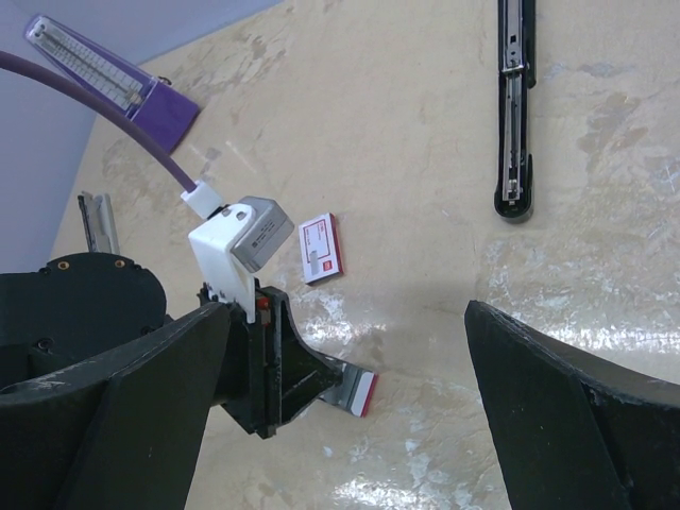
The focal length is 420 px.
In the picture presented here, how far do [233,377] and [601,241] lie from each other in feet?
0.931

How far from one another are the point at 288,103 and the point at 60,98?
0.521m

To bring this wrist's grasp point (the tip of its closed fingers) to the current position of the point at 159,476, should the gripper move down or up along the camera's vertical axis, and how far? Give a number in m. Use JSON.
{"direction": "down", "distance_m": 0.033}

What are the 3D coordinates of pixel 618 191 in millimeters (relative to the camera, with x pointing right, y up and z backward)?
(209, 54, -319)

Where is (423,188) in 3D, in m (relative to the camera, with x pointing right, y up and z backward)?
(0.072, 0.070, -0.402)

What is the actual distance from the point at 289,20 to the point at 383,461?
0.577m

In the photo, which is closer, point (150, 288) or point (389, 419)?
point (150, 288)

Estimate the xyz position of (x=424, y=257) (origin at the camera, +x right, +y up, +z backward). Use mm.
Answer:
(69, 3, -379)

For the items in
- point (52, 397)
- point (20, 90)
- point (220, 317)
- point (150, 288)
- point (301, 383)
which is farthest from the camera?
point (20, 90)

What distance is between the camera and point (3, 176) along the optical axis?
2.225 feet

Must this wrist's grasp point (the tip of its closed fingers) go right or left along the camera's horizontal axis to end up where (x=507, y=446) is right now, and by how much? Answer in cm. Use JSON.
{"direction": "right", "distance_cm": 4.4}

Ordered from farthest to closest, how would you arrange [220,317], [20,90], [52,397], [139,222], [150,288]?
1. [20,90]
2. [139,222]
3. [150,288]
4. [220,317]
5. [52,397]

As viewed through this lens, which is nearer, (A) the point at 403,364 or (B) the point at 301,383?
(B) the point at 301,383

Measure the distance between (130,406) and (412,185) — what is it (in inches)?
14.04

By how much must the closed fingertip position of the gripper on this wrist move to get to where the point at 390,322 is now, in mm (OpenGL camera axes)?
(39, -37, -225)

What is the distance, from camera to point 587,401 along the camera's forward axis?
7.5cm

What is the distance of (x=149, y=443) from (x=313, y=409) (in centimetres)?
30.6

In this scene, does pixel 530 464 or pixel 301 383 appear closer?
pixel 530 464

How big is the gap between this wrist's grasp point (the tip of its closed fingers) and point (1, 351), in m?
0.126

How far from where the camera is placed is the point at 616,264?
30.5cm

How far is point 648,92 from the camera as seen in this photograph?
1.087ft

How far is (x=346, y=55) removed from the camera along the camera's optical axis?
512 millimetres

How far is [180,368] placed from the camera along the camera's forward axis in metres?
0.109

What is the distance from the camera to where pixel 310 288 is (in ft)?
1.402

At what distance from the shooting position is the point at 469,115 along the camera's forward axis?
1.323 ft

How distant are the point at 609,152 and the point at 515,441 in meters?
0.310

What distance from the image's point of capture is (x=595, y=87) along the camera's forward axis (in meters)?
0.353
